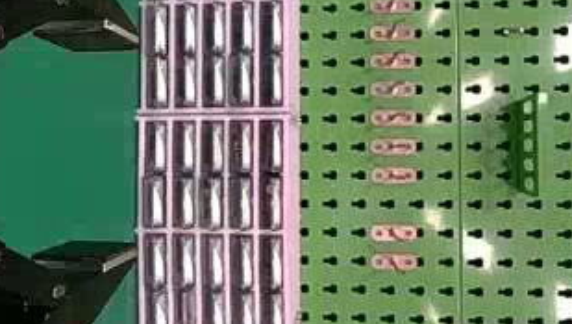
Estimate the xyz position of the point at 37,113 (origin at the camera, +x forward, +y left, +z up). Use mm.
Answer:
(419, 252, 50)

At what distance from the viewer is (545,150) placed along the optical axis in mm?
589

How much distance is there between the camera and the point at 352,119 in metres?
0.710

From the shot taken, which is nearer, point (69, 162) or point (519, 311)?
point (69, 162)

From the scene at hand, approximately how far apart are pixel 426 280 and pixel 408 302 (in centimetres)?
5.0

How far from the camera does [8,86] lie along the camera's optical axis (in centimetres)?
38.6

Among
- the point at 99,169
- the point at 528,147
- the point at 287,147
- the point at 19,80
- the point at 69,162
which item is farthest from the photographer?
the point at 528,147

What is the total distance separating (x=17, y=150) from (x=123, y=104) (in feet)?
0.601

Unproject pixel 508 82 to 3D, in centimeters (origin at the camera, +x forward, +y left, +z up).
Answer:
(66.0, -38.4, 13.7)

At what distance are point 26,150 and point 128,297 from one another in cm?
26.7

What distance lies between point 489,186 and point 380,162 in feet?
0.625

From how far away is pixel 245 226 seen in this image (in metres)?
0.571

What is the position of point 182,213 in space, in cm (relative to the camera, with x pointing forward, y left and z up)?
(58.4, 14.7, -7.3)

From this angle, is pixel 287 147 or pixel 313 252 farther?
pixel 313 252

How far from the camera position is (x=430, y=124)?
26.76 inches

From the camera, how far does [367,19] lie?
69.4 cm

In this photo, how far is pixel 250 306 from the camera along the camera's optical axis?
1.876 feet

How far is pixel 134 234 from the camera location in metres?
0.597

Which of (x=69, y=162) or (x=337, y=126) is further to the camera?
(x=337, y=126)

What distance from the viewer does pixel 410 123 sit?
0.684 meters

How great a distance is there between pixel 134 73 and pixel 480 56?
565mm

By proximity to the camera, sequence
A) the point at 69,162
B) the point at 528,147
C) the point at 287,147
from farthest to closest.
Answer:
the point at 528,147, the point at 287,147, the point at 69,162

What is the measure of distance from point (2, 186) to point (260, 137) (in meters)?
0.295
